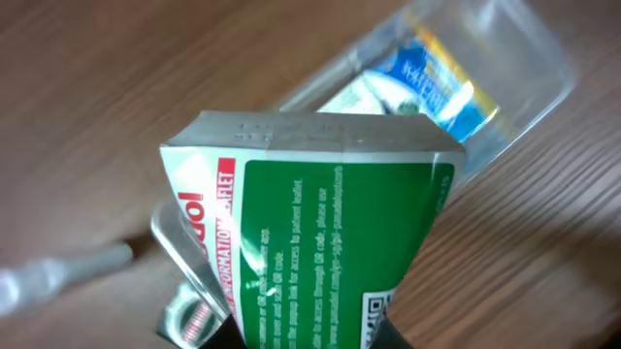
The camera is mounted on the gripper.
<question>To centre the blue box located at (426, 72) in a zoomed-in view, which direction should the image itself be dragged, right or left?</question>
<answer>Left.</answer>
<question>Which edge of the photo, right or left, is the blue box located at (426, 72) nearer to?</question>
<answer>Right.</answer>
